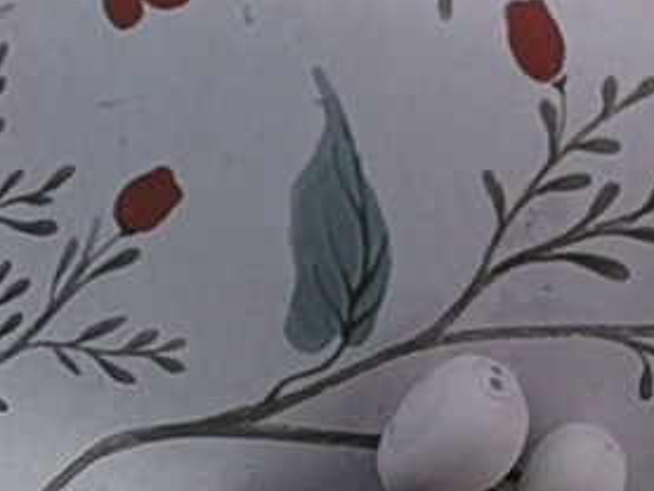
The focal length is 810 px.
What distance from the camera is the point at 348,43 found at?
8.9 centimetres

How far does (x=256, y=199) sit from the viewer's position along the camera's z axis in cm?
9.3

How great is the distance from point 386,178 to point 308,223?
10mm

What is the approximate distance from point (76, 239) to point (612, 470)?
6.9cm

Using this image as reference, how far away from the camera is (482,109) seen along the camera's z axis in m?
0.088

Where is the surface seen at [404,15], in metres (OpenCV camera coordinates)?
(0.009, -0.026, 0.087)

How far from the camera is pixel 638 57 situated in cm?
8.4

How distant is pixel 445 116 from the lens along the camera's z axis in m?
0.088

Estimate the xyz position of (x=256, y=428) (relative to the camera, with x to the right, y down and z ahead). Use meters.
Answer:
(-0.009, 0.023, 0.098)

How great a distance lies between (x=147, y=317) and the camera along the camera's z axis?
0.098 meters

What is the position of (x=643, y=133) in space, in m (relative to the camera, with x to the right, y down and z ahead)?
(0.036, -0.012, 0.085)

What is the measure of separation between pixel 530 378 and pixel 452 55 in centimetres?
3.8

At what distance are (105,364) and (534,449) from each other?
2.14 inches

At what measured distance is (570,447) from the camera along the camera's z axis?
0.083 m

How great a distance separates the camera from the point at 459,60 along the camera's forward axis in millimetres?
87

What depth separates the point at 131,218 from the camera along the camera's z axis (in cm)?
9.6

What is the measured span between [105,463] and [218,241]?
3.5 centimetres

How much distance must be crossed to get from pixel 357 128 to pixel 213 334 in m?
0.030
